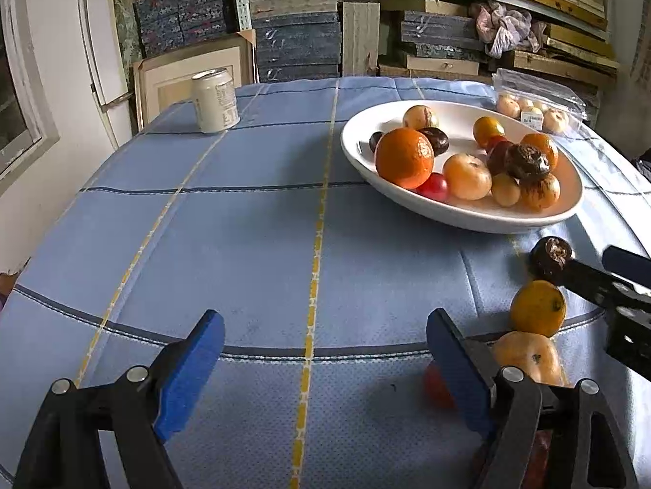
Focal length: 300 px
From the camera's angle, does the red tomato seen at <437, 392> head right if it's pushed away from the drink can seen at <212, 86>? Answer: Yes.
With pixel x increasing to the right, is the red tomato seen at <437, 392>'s x-coordinate minus the image centre's x positive or negative? Answer: Positive.
If someone said the red tomato seen at <437, 392> is farther from the camera than the orange seen at <404, 152>, would they be wrong or right? Answer: Wrong.
